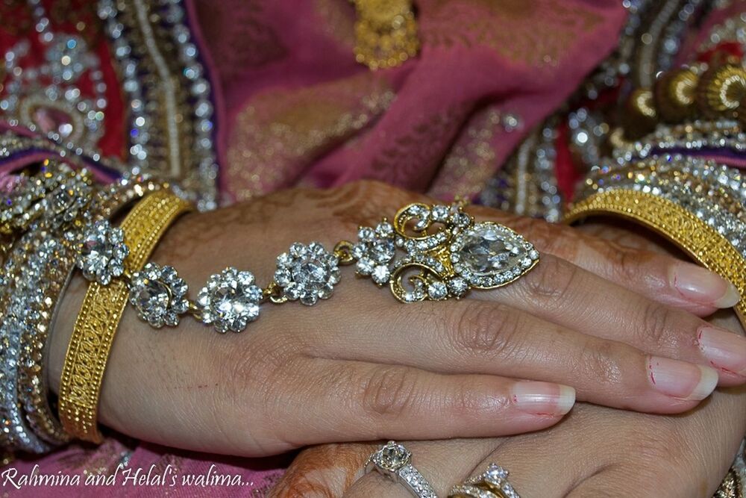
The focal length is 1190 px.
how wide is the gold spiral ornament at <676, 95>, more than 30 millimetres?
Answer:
No
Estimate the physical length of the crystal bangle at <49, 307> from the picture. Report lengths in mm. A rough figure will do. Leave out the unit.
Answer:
63
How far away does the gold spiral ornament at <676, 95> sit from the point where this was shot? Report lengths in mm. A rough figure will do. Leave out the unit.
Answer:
335
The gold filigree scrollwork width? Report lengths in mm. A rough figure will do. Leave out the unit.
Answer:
23
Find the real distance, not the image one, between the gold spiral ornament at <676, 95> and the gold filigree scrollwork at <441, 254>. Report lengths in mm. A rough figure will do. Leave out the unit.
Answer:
100
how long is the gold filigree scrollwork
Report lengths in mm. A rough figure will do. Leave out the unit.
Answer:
44
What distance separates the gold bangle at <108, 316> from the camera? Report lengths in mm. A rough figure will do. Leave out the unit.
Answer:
283
